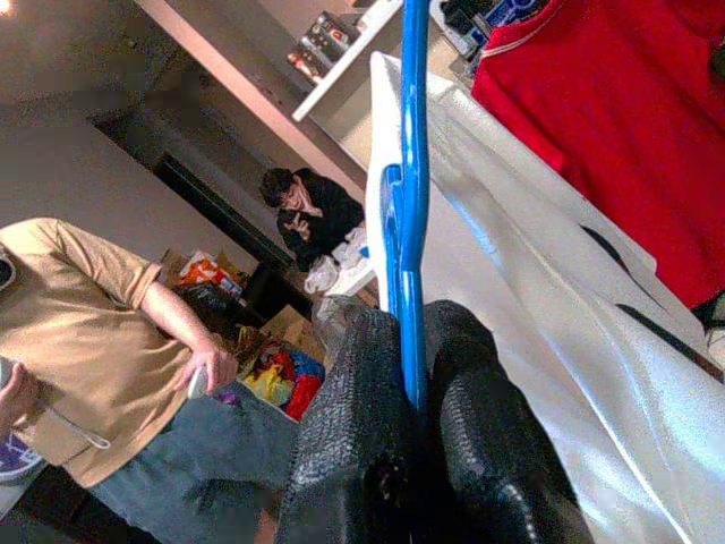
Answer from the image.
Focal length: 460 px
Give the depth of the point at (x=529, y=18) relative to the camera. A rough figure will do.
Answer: ~76 centimetres
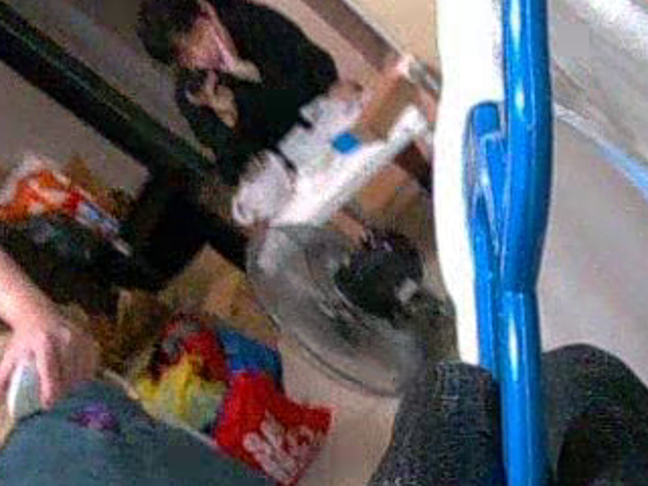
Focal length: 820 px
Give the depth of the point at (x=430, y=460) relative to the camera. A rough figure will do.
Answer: ~7 centimetres
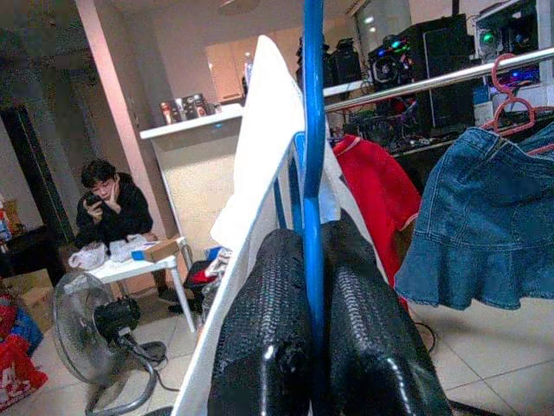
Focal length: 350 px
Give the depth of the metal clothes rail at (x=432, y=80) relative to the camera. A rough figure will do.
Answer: ~64 centimetres
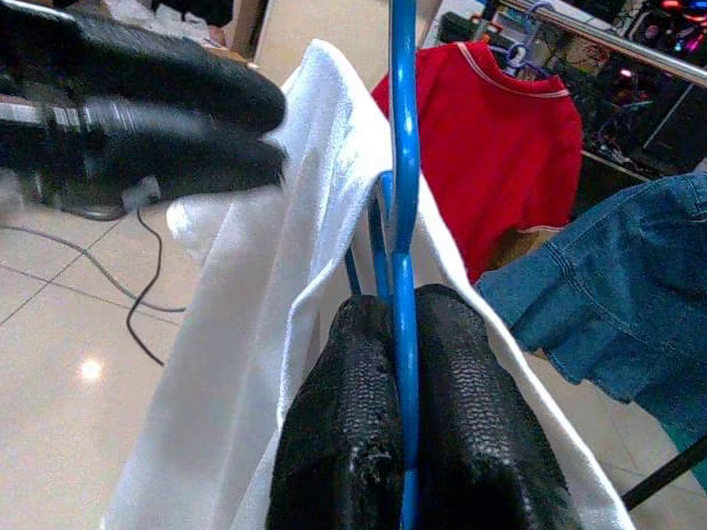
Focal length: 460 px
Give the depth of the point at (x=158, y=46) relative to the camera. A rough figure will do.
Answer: ~12 centimetres
